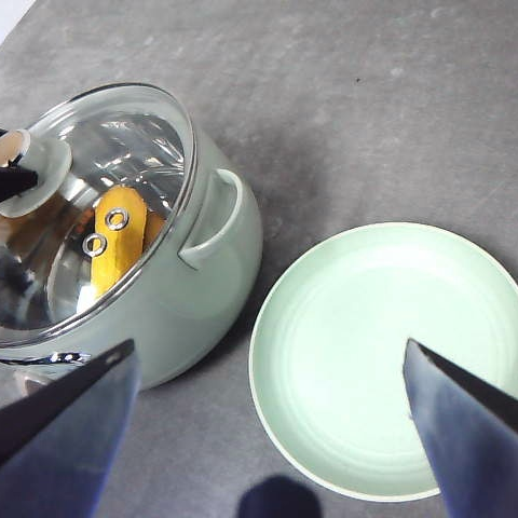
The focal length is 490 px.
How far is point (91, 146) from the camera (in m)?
0.471
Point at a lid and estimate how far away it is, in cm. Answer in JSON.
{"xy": [45, 258], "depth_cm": 47.3}
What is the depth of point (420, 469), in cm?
31.2
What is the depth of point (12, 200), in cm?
35.2
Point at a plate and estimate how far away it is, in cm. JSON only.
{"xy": [379, 285], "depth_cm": 39.0}
